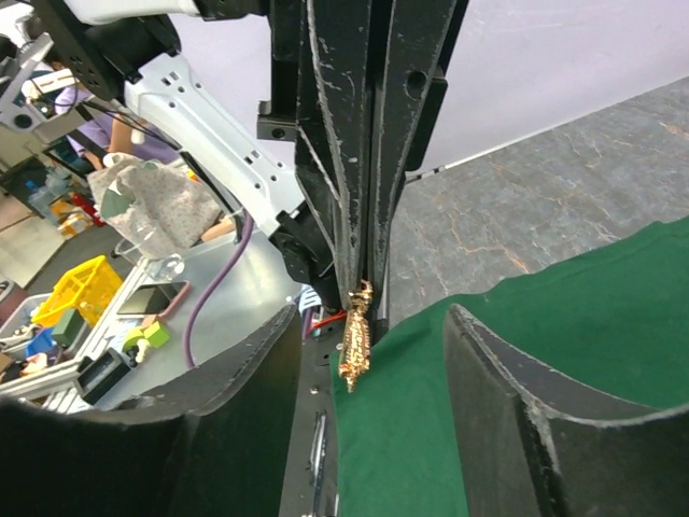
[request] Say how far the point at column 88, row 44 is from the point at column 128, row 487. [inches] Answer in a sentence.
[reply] Going straight from the point at column 88, row 44 to the point at column 128, row 487 covers 18.7 in.
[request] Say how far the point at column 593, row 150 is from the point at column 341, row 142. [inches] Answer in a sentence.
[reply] Going straight from the point at column 593, row 150 to the point at column 341, row 142 covers 20.6 in.
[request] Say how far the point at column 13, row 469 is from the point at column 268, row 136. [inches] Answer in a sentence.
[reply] Going straight from the point at column 13, row 469 to the point at column 268, row 136 covers 7.6 in.
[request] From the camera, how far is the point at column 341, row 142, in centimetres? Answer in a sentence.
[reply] The point at column 341, row 142 appears at a camera distance of 16.1 cm.
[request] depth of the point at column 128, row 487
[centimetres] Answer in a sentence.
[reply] Looking through the camera, the point at column 128, row 487 is about 5.2 cm away.
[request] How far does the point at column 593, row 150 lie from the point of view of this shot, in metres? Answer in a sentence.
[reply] The camera sees the point at column 593, row 150 at a depth of 0.565 m.
